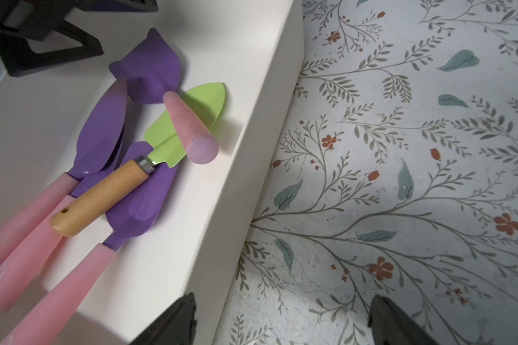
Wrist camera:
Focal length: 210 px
In this image, should the gripper shift left or right to narrow the gap between itself and the green blade at 204,98? Format: JSON
=> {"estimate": "left"}
Is the gripper located right or left of the purple shovel at 132,216 in the camera view? Format: JSON
=> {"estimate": "right"}
To bring the green blade at 204,98 over to the purple shovel at 132,216, does the robot need to move it down or up in the image? Format: JSON
=> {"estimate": "down"}
